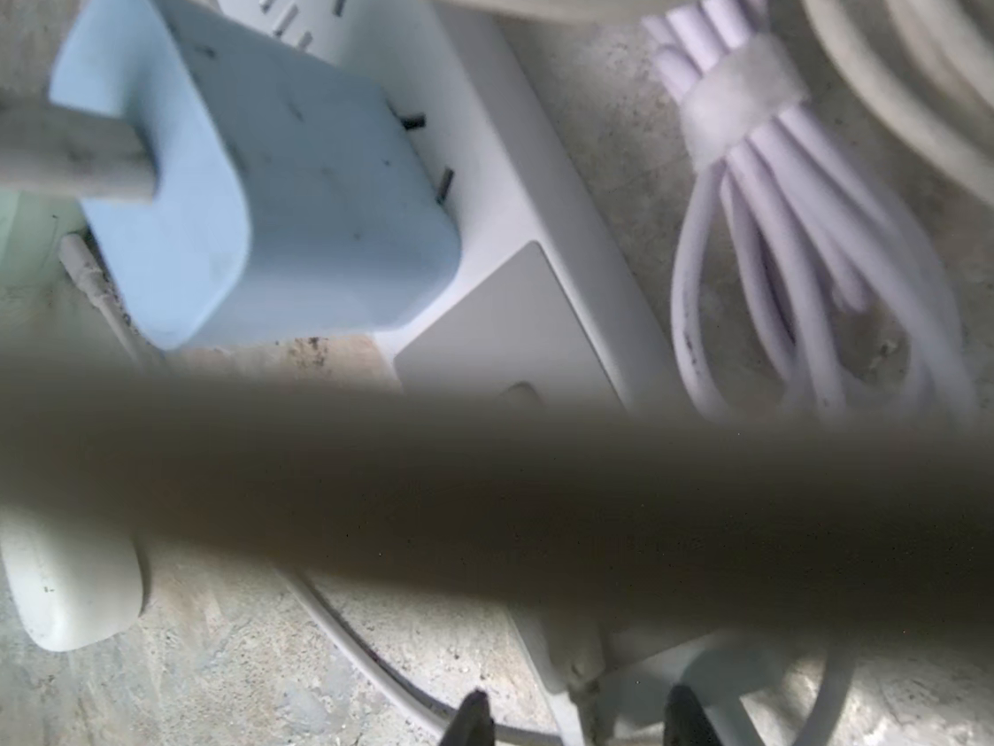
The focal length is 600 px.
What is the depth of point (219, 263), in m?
0.072
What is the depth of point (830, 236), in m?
0.086
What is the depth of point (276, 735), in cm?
19.6
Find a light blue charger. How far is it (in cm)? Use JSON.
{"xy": [292, 234], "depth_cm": 7.6}
